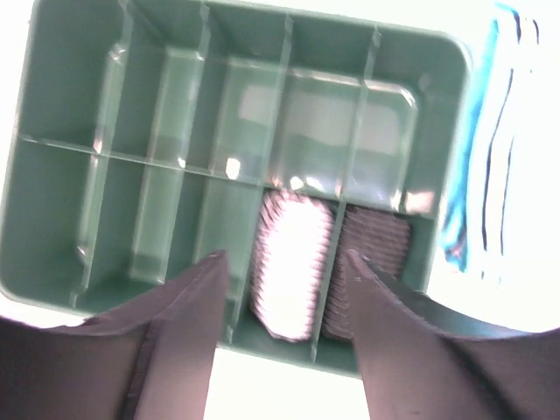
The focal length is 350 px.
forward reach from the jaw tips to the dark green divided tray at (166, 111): 19.1 centimetres.
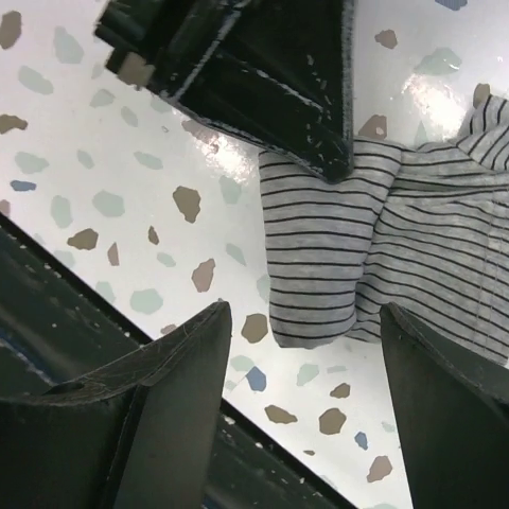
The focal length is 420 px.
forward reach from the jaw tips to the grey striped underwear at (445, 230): 4.5 centimetres.
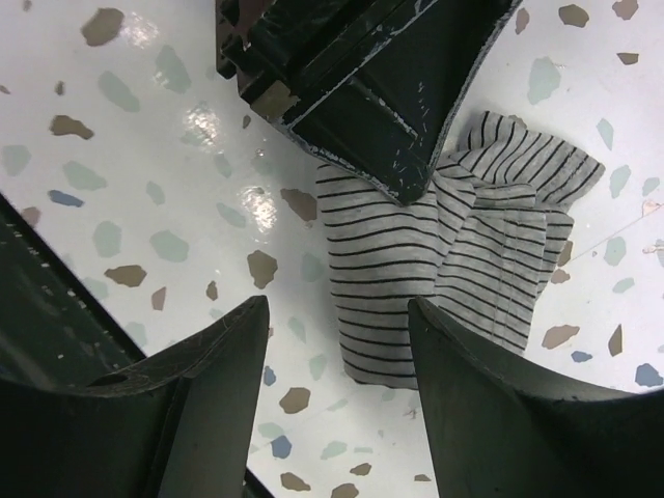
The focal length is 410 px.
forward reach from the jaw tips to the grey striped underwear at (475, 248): 3.9 centimetres.
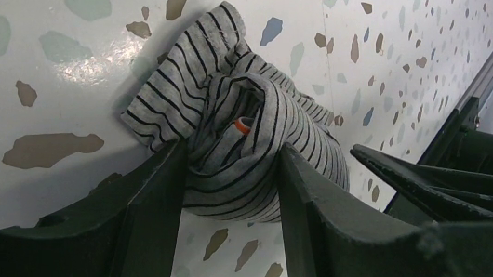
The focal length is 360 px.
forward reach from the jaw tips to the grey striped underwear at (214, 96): 1.6 centimetres.
